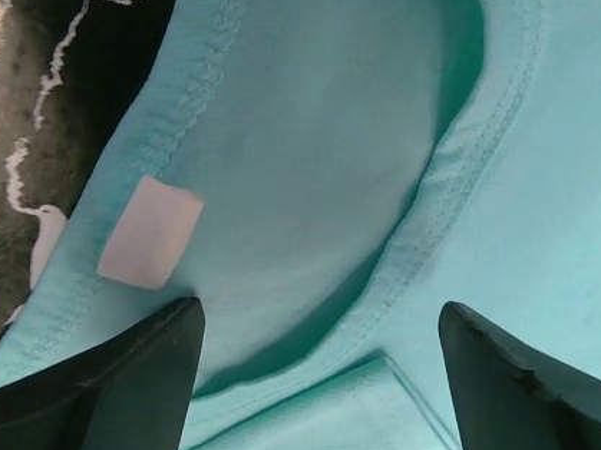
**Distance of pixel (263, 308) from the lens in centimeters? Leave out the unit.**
16

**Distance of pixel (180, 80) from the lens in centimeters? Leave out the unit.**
12

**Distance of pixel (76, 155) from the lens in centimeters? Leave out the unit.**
12

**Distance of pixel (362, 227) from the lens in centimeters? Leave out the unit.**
15

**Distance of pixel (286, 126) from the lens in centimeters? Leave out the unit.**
13

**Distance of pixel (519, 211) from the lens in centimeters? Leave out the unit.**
16

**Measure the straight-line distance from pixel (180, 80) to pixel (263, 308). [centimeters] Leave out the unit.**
7

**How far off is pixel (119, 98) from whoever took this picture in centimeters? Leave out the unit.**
12

